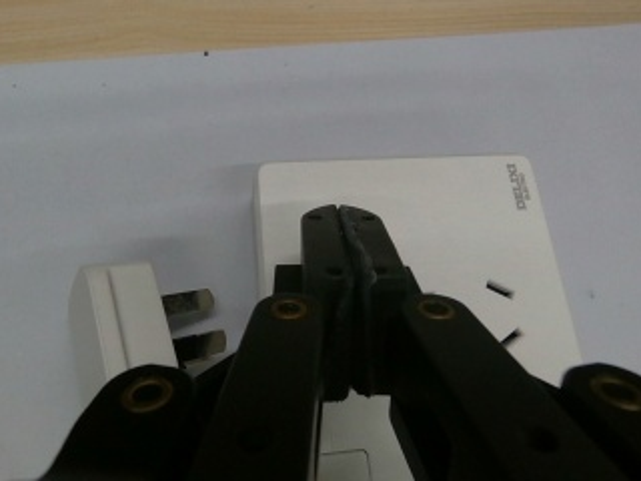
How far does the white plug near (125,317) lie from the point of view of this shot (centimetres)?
9.7 centimetres
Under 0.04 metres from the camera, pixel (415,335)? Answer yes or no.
no
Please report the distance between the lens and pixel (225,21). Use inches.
6.6 inches
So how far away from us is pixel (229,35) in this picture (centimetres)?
16.7 centimetres
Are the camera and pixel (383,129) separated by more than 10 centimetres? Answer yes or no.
yes
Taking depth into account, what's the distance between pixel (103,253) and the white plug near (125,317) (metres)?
0.047 metres
